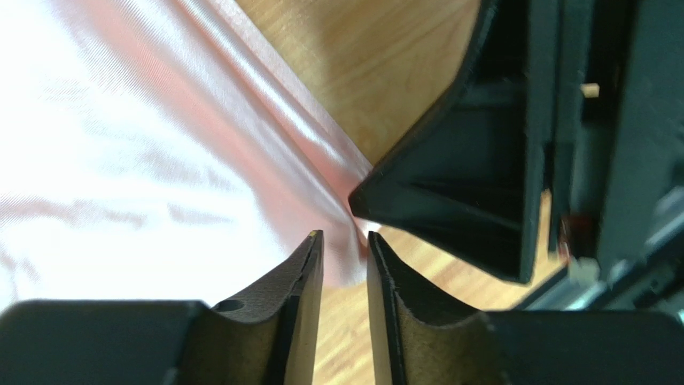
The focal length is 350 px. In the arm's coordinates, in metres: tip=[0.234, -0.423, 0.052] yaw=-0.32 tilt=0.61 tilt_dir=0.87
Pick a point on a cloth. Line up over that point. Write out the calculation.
Cloth: pixel (181, 162)
Where the gripper would land: (328, 212)
Gap right in the image ≈ -0.068 m
Gap up in the image ≈ 0.029 m
Image right, in the arm's axes = (cos(yaw), sin(yaw)) = (cos(-0.32), sin(-0.32)) = (0.949, -0.315)
Image up, in the arm's axes = (-sin(yaw), cos(yaw)) = (0.315, 0.949)
Move = gap right × image right + gap up × image up = -0.068 × (0.949, -0.315) + 0.029 × (0.315, 0.949) = (-0.055, 0.049) m
Target = tip + move = (0.234, -0.423) + (-0.055, 0.049) = (0.179, -0.374) m
Length of the move = √((-0.055)² + 0.049²) = 0.074 m
Lined up before moving (within 0.02 m)? 0.074 ≥ 0.02, so no
